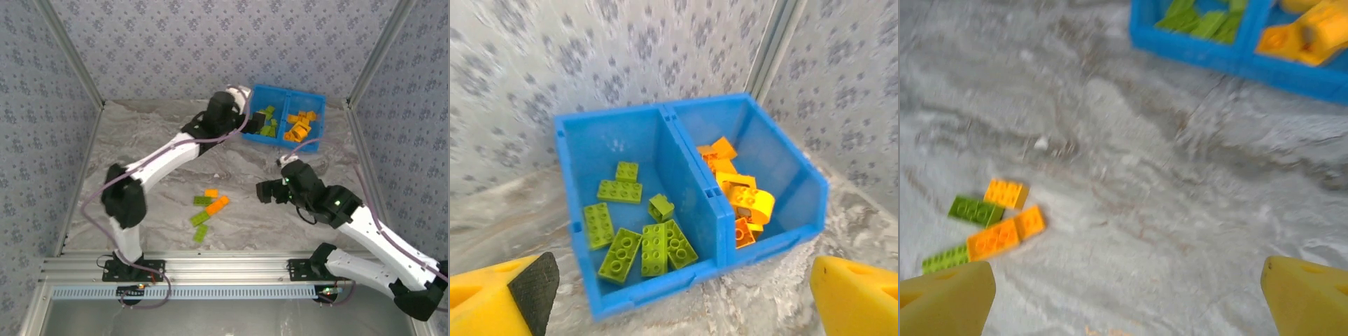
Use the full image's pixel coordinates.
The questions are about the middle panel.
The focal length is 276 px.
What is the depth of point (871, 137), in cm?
52.1
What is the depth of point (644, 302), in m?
0.30
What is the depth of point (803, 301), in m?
0.35
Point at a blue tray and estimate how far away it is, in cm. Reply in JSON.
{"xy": [649, 297], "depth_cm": 30.4}
